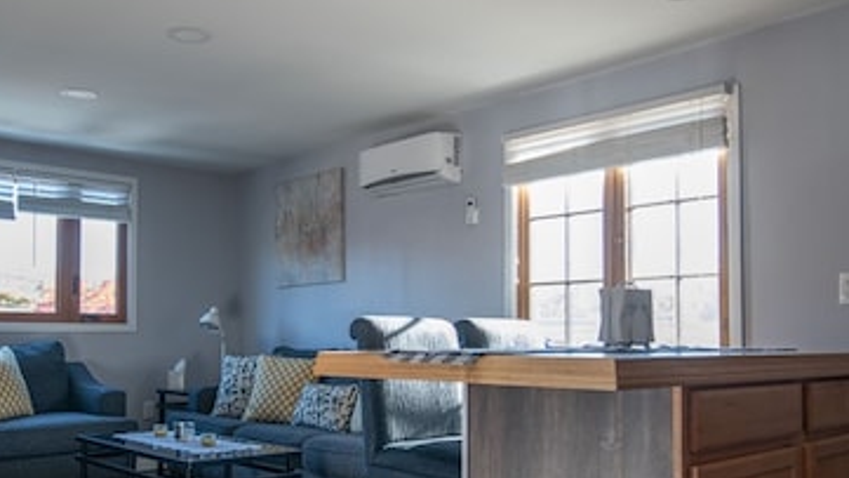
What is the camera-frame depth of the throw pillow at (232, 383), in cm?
500.4
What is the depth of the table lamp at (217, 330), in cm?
545.7
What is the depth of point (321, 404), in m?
4.406
